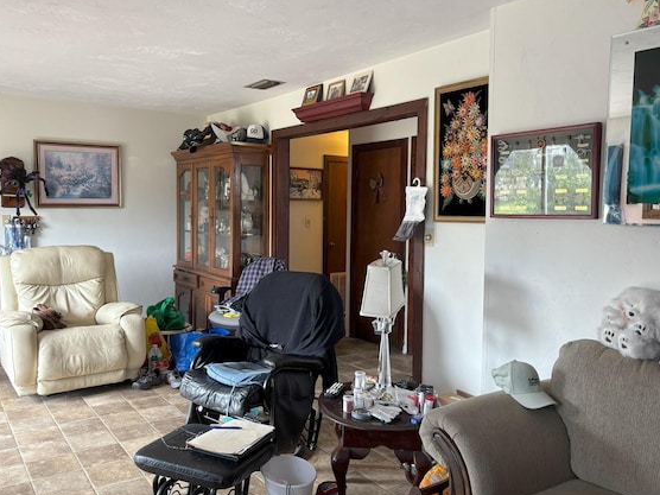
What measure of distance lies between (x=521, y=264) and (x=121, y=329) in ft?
9.41

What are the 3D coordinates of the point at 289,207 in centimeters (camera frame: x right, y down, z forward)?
(-38, -37, 508)

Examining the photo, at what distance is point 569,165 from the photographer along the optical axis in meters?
2.45

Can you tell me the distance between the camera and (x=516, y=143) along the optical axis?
8.75ft

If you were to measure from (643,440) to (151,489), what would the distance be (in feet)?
6.89

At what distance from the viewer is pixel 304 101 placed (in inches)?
173

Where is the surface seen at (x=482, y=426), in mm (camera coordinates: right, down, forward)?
(510, 600, 1876)

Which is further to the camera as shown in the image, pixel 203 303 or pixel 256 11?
pixel 203 303

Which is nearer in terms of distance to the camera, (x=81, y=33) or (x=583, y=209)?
(x=583, y=209)

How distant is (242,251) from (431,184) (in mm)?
2099

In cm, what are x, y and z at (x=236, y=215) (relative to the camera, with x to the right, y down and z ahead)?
(-82, -28, 485)

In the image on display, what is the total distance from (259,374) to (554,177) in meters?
1.73

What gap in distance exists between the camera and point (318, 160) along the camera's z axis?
5.70 metres

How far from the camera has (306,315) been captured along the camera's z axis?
3190 mm

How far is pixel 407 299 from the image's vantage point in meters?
4.60

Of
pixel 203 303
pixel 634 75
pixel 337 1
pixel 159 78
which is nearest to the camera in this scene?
pixel 634 75

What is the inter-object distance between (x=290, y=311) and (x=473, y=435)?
164 centimetres

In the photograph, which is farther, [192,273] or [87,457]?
[192,273]

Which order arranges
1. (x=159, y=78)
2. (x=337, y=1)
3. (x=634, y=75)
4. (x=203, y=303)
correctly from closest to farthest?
1. (x=634, y=75)
2. (x=337, y=1)
3. (x=159, y=78)
4. (x=203, y=303)

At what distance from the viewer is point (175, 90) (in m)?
4.60

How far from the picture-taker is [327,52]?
3.46 meters

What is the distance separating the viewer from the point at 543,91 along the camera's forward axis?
255cm

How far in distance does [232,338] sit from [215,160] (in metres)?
2.18
